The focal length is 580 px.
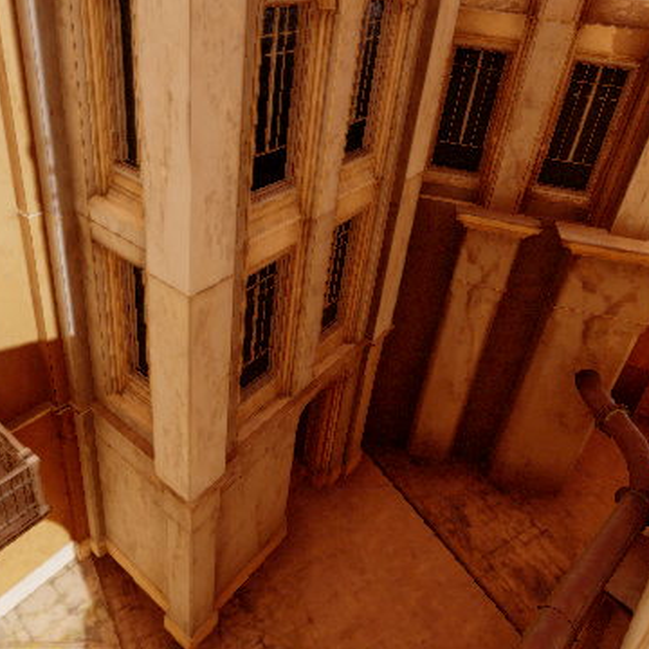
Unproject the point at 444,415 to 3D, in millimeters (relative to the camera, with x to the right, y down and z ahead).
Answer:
(3084, 2256, 15741)

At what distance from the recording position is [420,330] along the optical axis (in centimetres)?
1476

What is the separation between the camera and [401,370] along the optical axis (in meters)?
15.6

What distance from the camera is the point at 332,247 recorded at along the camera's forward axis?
1094 centimetres

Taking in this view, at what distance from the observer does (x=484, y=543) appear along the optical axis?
589 inches

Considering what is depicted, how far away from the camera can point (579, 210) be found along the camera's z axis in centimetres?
1222

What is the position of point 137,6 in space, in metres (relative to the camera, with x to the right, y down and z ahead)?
(-1.89, -3.21, 5.34)

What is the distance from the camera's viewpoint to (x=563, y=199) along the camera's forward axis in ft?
40.0

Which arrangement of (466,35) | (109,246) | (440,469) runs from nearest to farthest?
(109,246) → (466,35) → (440,469)

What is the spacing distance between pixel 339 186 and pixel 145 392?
483 cm

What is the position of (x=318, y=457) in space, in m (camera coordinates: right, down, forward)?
(-0.20, 3.18, 14.94)

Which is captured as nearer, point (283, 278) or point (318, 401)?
point (283, 278)

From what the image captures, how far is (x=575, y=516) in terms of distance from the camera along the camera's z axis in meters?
16.0

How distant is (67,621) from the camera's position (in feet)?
40.5

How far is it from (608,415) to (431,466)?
5.24 m

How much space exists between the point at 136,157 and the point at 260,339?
12.8 feet

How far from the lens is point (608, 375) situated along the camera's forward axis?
1381cm

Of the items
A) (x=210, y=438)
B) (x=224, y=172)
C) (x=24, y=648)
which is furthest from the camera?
(x=24, y=648)

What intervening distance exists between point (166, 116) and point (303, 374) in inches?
252

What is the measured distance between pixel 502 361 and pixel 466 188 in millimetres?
4737

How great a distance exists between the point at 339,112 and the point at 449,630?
10.9 m

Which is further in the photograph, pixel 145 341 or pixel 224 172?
pixel 145 341

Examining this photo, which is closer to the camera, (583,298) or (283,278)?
(283,278)
